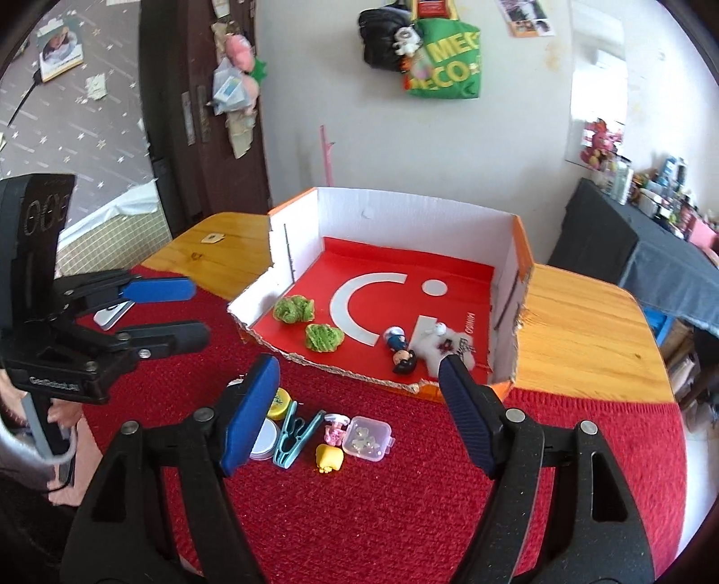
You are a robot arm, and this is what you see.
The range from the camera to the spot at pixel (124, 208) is 88 centimeters.
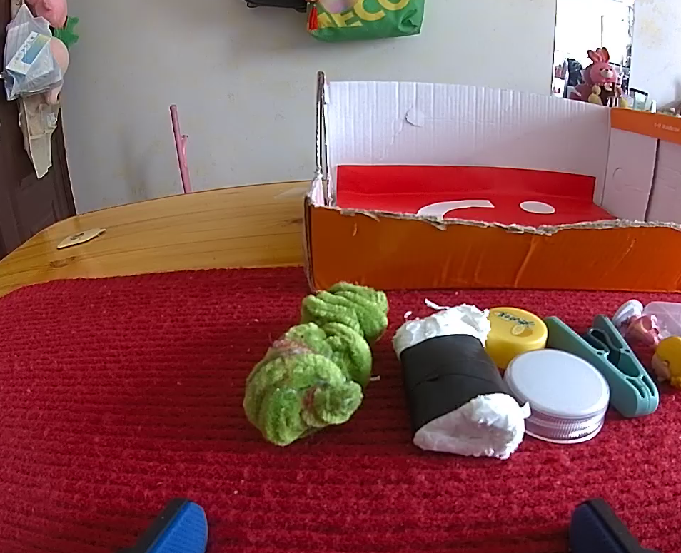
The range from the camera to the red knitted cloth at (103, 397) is 16 centimeters.
